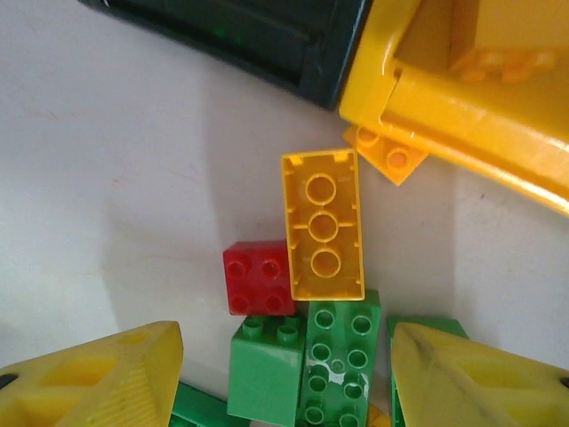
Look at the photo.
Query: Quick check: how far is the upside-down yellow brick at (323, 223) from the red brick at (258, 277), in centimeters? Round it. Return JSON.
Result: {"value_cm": 4}
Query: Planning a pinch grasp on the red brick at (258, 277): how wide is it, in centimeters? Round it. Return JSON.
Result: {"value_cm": 3}
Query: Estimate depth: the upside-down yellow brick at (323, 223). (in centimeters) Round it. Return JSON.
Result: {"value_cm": 15}
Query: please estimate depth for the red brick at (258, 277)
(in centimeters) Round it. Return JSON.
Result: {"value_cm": 16}
